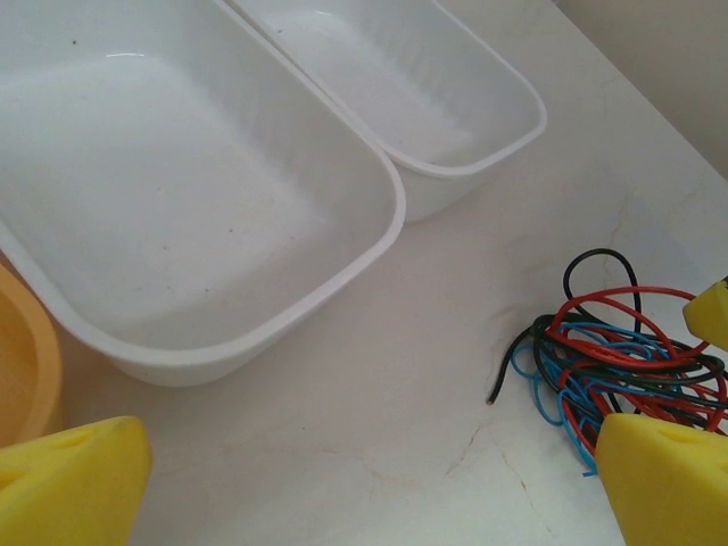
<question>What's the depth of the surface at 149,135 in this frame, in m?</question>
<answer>about 0.270 m</answer>
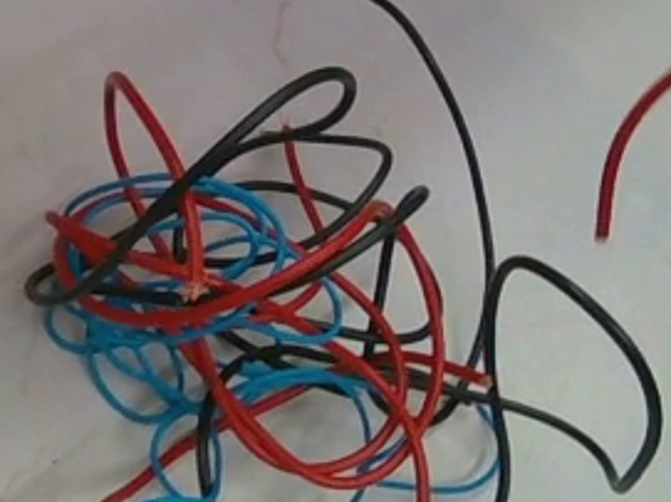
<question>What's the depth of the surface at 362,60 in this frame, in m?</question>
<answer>about 0.379 m</answer>
